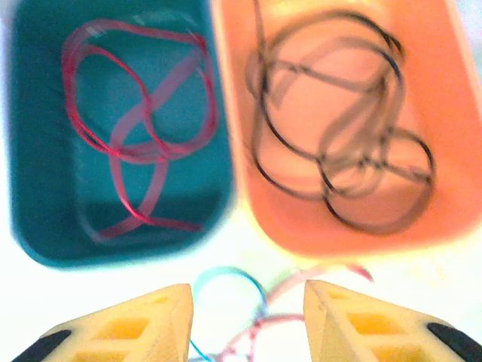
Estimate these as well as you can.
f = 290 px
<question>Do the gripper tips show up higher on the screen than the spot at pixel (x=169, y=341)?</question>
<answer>Yes.</answer>
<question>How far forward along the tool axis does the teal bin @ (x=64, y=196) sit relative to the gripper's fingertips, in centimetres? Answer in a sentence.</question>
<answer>The forward offset of the teal bin @ (x=64, y=196) from the gripper's fingertips along the gripper's axis is 15.7 cm.</answer>
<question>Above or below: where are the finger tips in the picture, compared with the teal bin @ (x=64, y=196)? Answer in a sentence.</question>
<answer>In the picture, the finger tips are below the teal bin @ (x=64, y=196).</answer>
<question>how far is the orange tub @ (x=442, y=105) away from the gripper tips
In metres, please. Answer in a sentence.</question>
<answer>From the end effector fingertips to the orange tub @ (x=442, y=105) it is 0.213 m.</answer>
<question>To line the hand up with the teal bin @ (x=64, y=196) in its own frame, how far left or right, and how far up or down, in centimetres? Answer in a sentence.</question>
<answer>The in-plane displacement from the gripper axis to the teal bin @ (x=64, y=196) amounts to 15.9 cm to the left and 4.7 cm down.</answer>
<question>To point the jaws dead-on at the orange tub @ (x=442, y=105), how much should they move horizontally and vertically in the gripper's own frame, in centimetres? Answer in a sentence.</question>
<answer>Aligning the claw with the orange tub @ (x=442, y=105) in the gripper's frame takes 14.7 cm to the right and 3.3 cm up.</answer>
